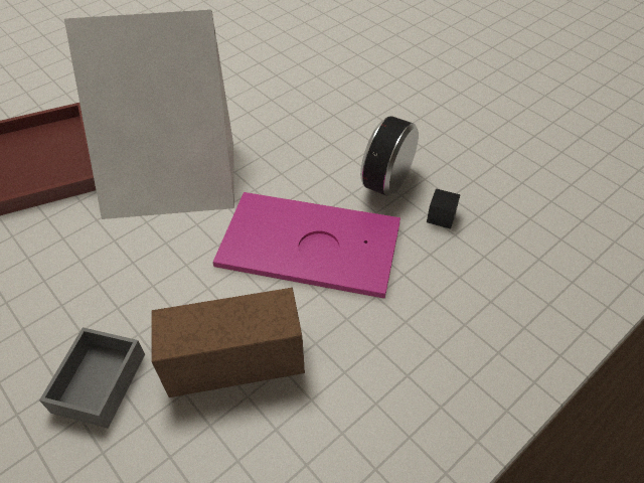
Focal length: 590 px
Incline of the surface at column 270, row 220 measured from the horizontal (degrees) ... 0
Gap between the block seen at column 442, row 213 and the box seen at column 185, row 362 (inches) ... 8
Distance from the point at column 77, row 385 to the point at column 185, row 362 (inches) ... 5
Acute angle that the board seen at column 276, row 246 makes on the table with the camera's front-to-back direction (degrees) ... 76
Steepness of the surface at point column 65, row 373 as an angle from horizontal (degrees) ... 89
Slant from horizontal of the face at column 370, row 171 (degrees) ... 78
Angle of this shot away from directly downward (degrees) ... 40
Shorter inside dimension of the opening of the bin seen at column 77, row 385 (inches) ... 2
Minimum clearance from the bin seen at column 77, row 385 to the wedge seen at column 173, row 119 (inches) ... 6
